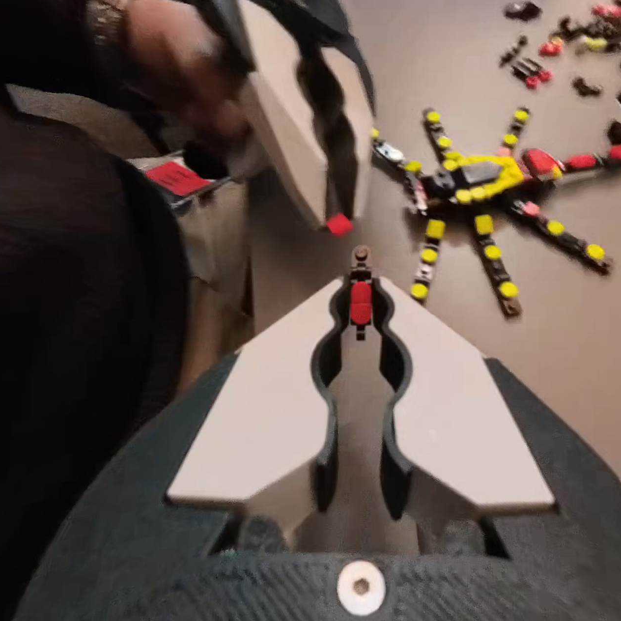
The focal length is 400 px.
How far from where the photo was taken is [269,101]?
6.26 inches

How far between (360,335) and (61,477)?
0.17 metres

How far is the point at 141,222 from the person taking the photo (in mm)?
293

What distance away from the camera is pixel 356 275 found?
0.468 feet

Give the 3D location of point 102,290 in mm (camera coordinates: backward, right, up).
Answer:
(-219, -102, 11)

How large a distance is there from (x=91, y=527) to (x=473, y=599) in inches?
2.21

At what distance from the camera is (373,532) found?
0.16 metres

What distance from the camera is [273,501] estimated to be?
0.07 m

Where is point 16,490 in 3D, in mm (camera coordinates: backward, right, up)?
(-193, -125, -78)

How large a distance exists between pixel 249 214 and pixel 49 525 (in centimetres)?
19.5

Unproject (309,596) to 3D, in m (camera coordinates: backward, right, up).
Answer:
(-0.049, 0.001, -0.035)

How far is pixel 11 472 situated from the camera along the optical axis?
190mm

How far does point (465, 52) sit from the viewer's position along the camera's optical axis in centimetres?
29.5

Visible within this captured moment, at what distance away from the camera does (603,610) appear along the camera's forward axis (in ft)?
0.15

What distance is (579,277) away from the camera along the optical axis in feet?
0.64

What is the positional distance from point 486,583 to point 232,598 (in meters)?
0.03
